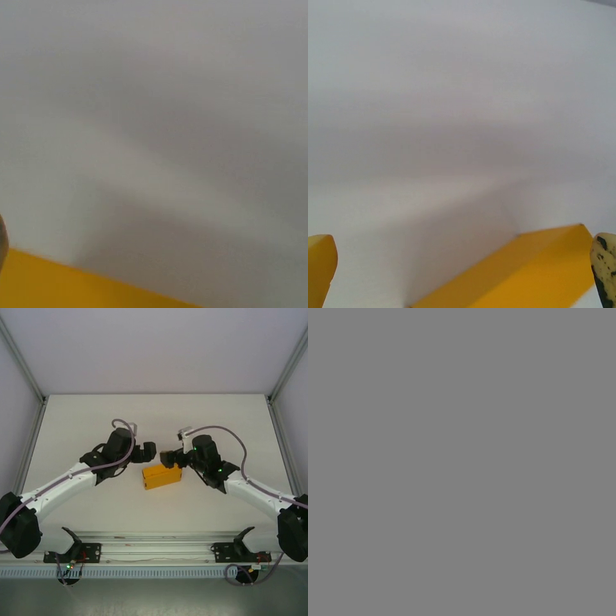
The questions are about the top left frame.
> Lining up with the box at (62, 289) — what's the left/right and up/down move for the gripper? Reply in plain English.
To center the box at (62, 289) on the tool axis, the gripper moves 0.082 metres left and 0.169 metres down.
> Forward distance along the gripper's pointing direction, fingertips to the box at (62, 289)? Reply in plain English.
Along the tool axis, the box at (62, 289) sits beyond the tool tip by 0.100 metres.
